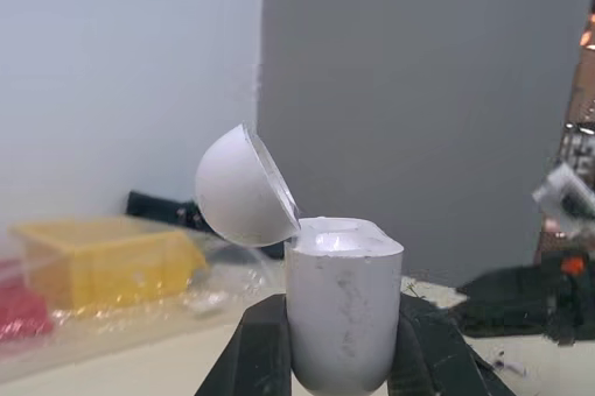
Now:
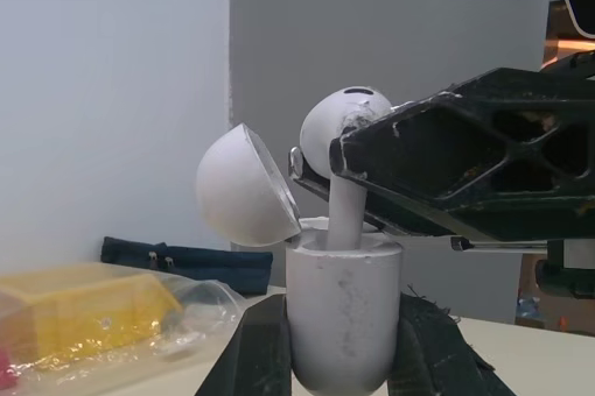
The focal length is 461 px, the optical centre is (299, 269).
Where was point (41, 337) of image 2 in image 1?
[79, 287]
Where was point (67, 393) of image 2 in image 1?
[105, 343]
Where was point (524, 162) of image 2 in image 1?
moved
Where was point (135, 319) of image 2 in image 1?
[166, 276]
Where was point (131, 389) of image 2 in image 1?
[166, 343]
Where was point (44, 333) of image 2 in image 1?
[82, 284]
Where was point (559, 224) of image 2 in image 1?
moved
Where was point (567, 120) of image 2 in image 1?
moved
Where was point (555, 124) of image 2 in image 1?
moved
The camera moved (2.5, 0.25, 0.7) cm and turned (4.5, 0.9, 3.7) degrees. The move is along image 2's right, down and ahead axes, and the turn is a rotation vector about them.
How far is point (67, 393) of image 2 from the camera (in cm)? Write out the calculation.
Same point in image 1: (105, 343)
Lens distortion: small
Corrected for the turn = (105, 343) rotated by (-4.5, -0.9, -3.7) degrees = (100, 394)
Disparity in x = 100 − 67 = 33 px
Pixels from centre = 100 − 299 = -199 px
Depth = (focal length × move right − pixels from centre × move ahead) / disparity = (461 × 2.5 − (-199) × 0.7) / 33 = (1152.5 − (-139.3)) / 33 = 1291.8 / 33 = 39.1 cm
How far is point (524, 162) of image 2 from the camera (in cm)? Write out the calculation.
Same point in image 1: it moved, so can't triangulate
Estimated depth ≈ 7.1 cm
